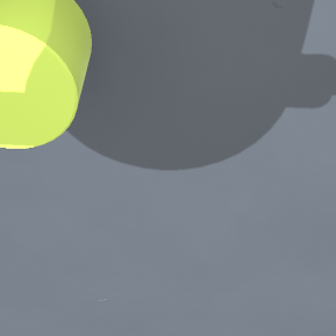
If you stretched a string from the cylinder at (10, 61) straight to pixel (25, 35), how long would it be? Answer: 0.4 inches.
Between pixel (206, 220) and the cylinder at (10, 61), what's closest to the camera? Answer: The cylinder at (10, 61).
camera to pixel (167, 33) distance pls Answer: 8.2 inches.
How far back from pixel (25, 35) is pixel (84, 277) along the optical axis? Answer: 4.8 inches.
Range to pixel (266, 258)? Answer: 11.0 inches.
